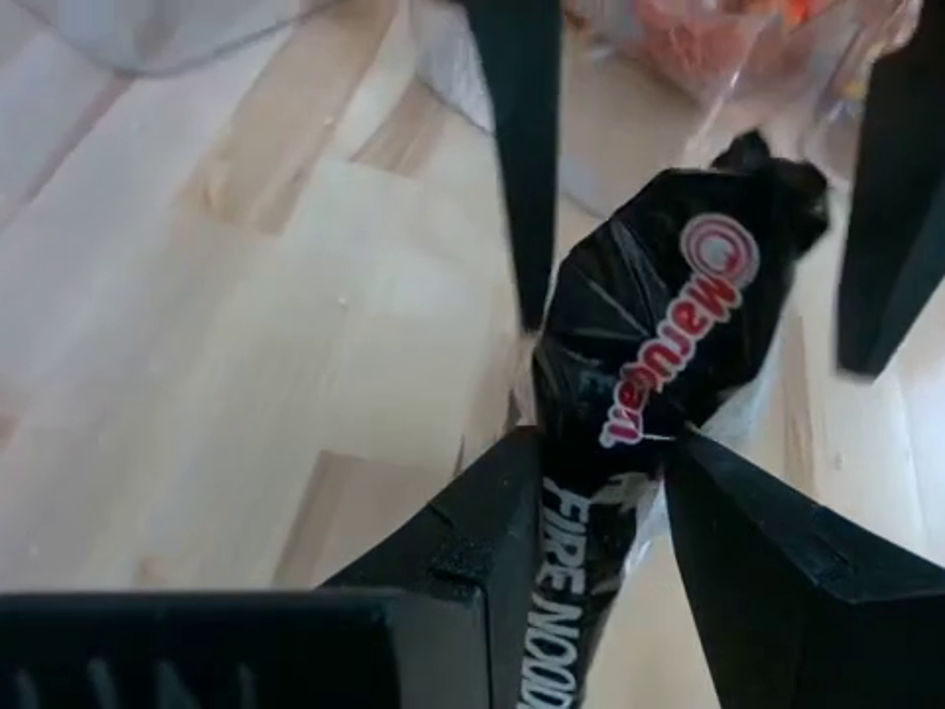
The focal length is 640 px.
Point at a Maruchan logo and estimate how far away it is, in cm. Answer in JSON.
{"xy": [719, 245], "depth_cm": 9.9}
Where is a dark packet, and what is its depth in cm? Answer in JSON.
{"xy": [674, 278], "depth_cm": 9.9}
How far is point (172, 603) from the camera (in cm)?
3.4
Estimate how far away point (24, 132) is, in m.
0.249
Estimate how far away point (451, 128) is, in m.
0.299
